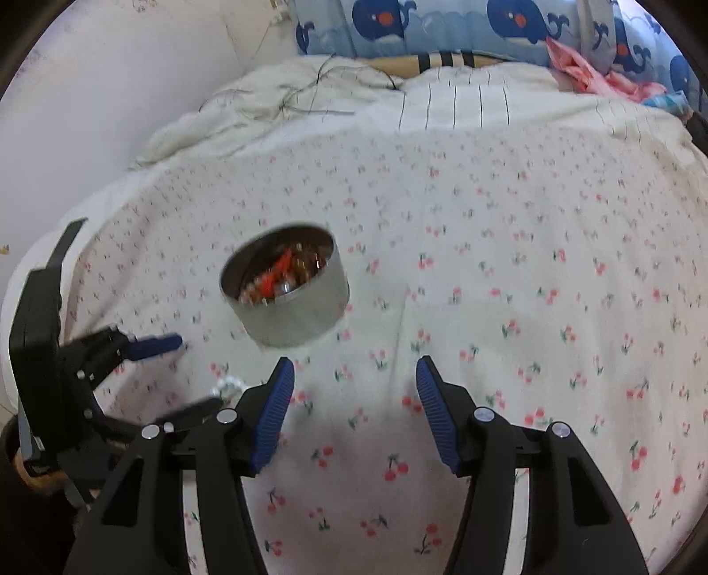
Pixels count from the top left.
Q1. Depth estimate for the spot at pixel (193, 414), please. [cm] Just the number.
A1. 14.7

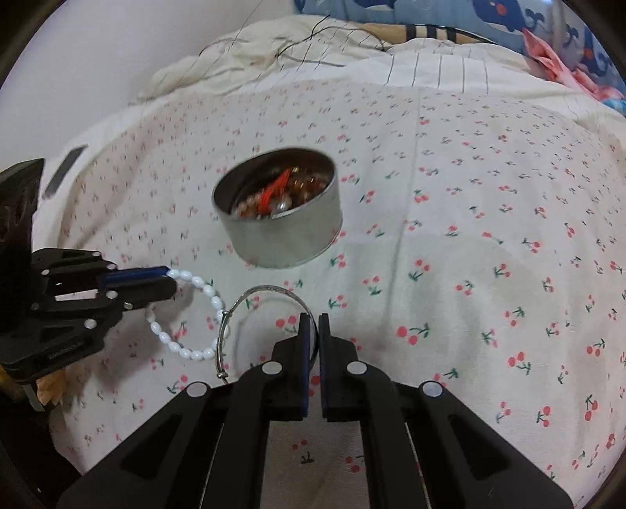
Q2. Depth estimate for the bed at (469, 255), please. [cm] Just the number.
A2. 13.3

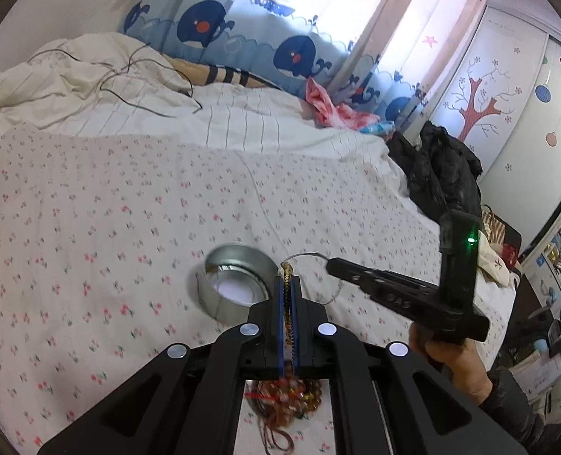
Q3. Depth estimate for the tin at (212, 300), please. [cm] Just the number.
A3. 24.2

